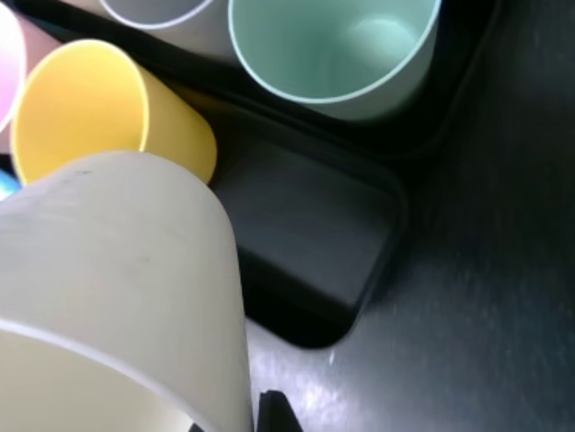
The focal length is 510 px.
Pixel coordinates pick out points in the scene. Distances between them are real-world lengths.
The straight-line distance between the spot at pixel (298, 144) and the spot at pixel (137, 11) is 98mm.
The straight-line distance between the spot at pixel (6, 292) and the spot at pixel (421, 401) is 218mm.
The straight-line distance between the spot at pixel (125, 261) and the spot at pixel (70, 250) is 8mm.
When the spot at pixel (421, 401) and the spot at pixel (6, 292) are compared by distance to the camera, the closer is the spot at pixel (6, 292).
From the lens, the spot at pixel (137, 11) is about 213mm away.
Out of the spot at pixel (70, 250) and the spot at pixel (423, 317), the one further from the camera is the spot at pixel (423, 317).
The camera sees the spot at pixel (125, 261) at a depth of 77mm.
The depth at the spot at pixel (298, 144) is 263mm.
